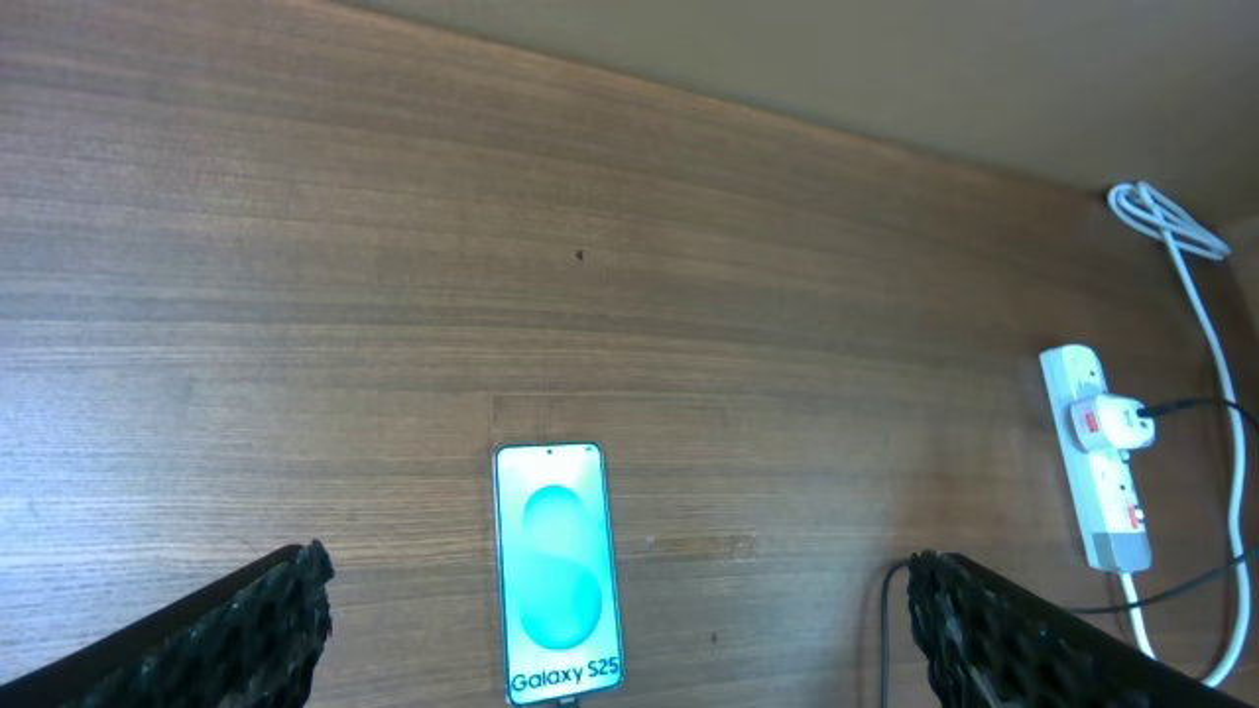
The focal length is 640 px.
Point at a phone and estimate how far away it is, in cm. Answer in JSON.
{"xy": [553, 510], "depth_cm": 38.7}
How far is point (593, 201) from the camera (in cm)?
47.7
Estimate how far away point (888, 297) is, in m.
0.56
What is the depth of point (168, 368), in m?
0.34
